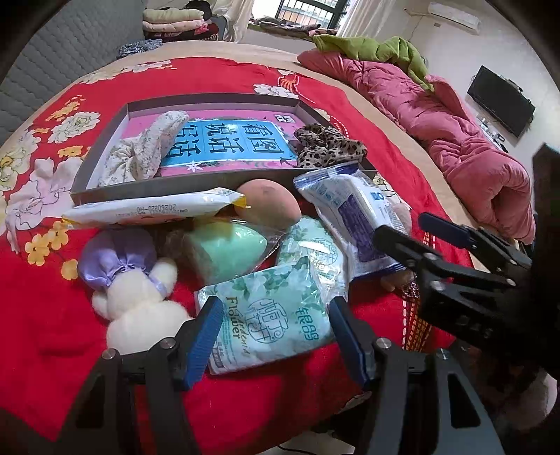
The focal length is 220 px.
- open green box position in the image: Not in the image
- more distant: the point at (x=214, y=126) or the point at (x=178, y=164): The point at (x=214, y=126)
